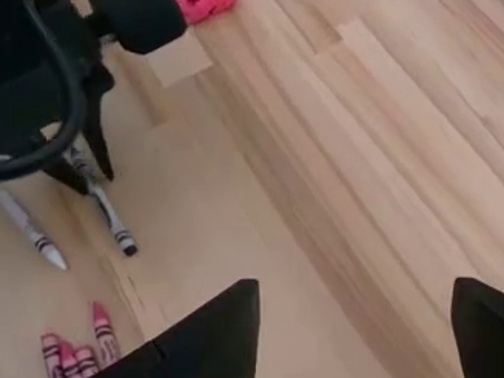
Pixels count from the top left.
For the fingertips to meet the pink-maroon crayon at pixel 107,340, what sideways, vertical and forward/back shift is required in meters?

left: 0.133, then down: 0.119, then forward: 0.153

